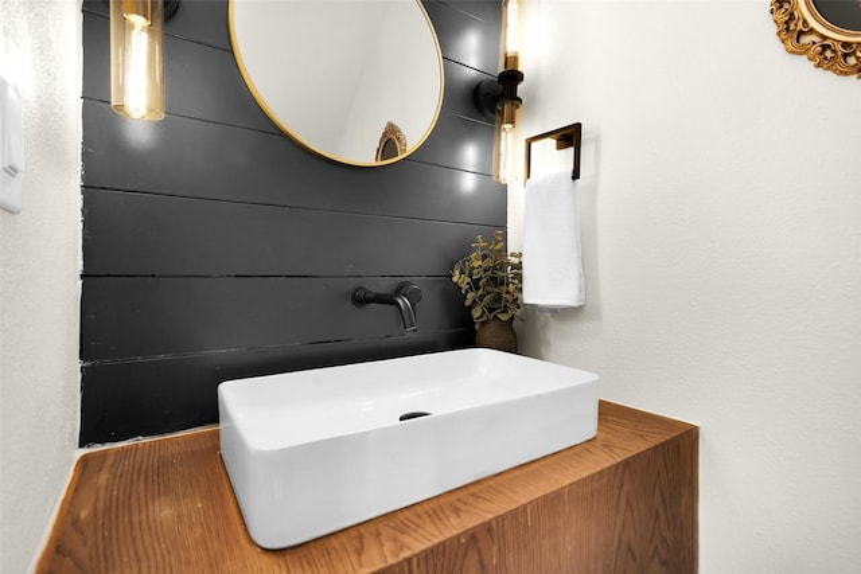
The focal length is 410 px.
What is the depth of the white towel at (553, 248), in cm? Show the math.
Endpoints: (551, 173), (553, 308)
True size ≈ 37.0 cm
Apparent size = sqrt((553 - 551)^2 + (308 - 173)^2) = 135 px
Distance = focal length * true size / apparent size = 410 * 37.0 / 135 = 112.4 cm
